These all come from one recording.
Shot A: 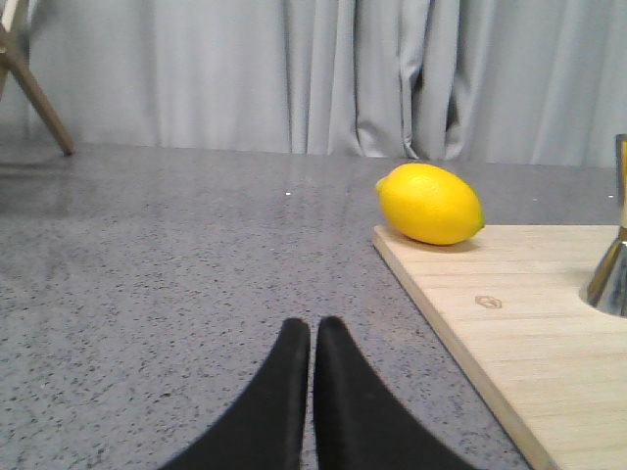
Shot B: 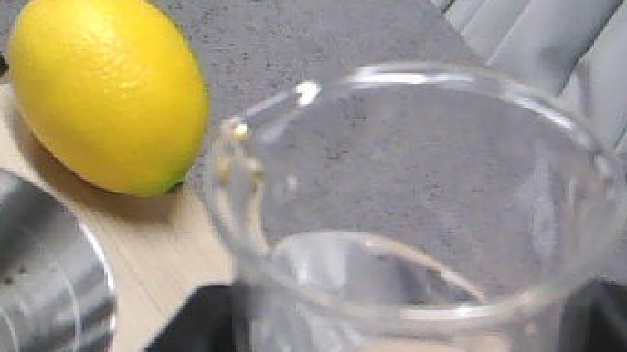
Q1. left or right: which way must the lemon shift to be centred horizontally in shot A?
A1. left

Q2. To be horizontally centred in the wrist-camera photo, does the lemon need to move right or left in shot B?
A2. right

